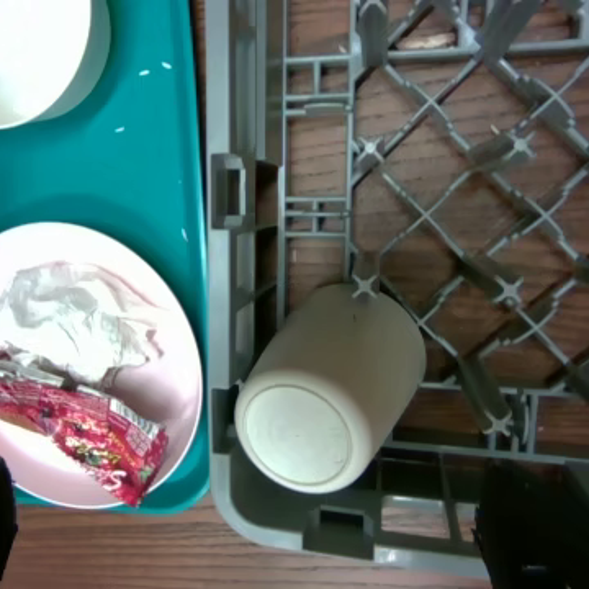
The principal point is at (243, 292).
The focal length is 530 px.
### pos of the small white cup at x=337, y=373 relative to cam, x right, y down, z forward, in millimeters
36, 31, 203

